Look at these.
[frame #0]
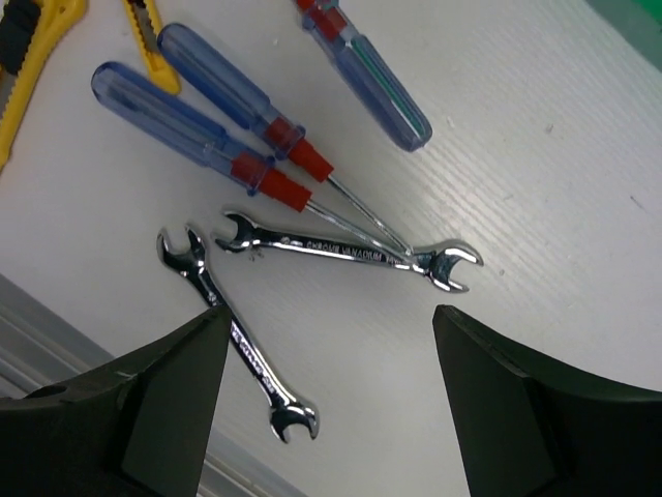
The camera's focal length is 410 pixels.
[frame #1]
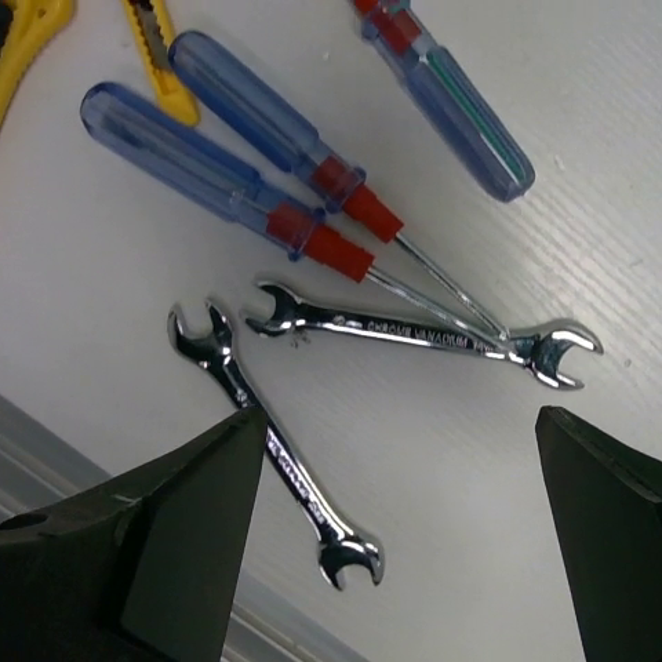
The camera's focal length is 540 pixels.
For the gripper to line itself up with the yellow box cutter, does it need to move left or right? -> left
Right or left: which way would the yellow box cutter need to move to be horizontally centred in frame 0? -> right
